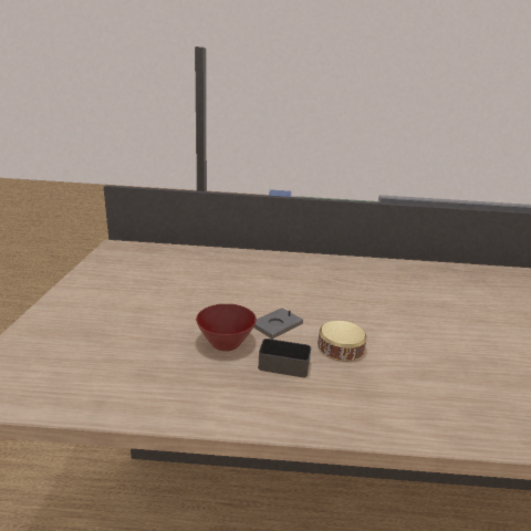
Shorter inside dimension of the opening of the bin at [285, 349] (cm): 4.4
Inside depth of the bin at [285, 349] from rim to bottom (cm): 3.1
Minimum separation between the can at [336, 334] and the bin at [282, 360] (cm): 3.5
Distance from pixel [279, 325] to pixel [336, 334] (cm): 12.4
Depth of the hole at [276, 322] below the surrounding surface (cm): 0.6
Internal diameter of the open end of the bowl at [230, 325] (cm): 10.2
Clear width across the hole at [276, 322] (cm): 3.0
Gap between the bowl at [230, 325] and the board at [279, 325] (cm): 3.5
